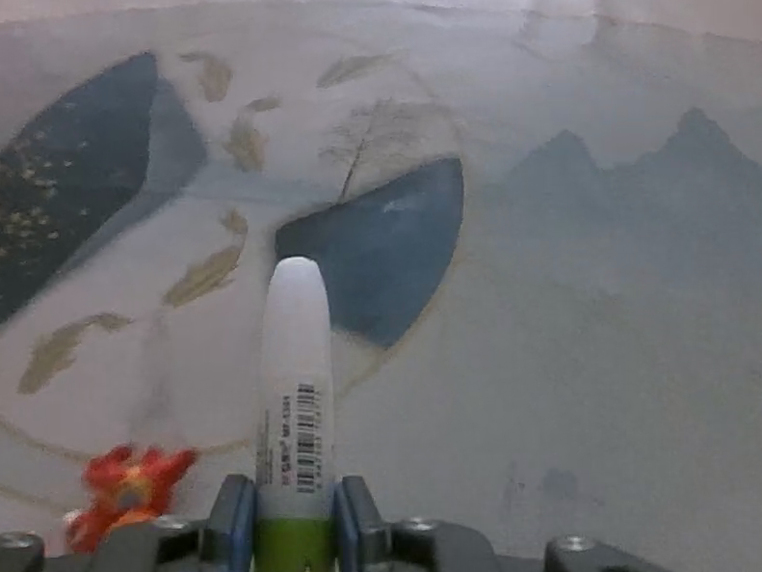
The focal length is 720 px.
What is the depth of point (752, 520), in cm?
19.2
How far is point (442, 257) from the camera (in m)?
0.267
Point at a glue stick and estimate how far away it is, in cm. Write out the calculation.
Location: (293, 534)
Opposite edges: (257, 468), (333, 469)
Apparent span = √((333 - 257)² + (469 - 468)²) = 76 px
True span ≈ 1.4 cm
Depth = focal length × true span / apparent span = 720 × 1.4 / 76 = 13.3 cm
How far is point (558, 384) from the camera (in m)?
0.231
